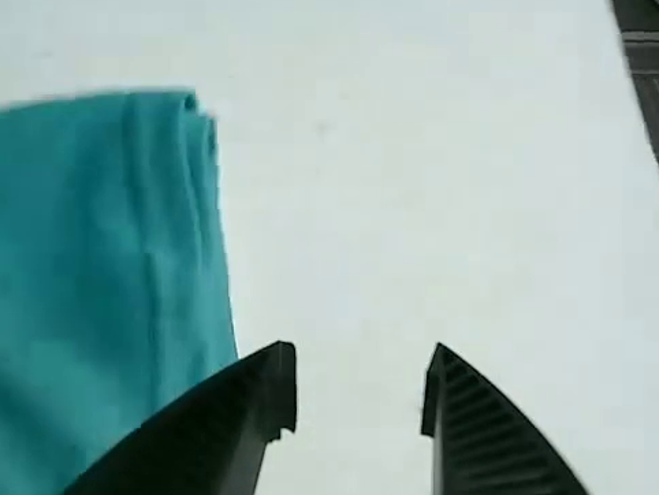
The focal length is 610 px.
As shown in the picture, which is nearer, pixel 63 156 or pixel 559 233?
pixel 63 156

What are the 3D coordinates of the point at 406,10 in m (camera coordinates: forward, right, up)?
(0.321, 0.039, 0.121)

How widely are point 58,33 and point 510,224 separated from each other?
0.222 m

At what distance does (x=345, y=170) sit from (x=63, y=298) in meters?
0.140

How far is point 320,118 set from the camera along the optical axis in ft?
0.952

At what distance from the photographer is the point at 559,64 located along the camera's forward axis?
34.6 centimetres

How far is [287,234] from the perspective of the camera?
271mm

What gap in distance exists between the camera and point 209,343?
0.200 m

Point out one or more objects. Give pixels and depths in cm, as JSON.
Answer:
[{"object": "teal shirt", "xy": [44, 261], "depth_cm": 19.8}]

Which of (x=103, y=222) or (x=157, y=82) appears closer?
(x=103, y=222)

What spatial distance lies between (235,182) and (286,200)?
0.077 ft

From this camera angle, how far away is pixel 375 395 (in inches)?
10.38

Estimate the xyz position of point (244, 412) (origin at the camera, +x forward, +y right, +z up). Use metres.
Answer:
(0.110, -0.015, -0.030)

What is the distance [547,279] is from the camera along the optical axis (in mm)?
307

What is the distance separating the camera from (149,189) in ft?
0.652

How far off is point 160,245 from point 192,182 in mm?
23

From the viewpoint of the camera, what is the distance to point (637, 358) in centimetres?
31.1

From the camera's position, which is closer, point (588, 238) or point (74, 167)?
point (74, 167)
